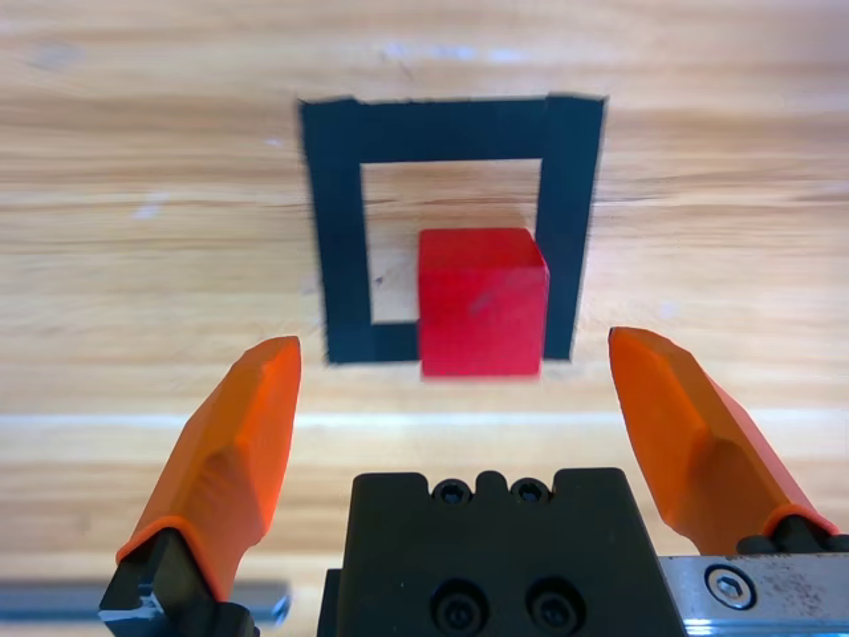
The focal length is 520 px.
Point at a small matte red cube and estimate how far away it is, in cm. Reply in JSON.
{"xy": [482, 278], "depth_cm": 15.7}
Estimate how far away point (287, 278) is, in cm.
20.3
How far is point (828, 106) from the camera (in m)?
0.17
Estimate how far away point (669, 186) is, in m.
0.18
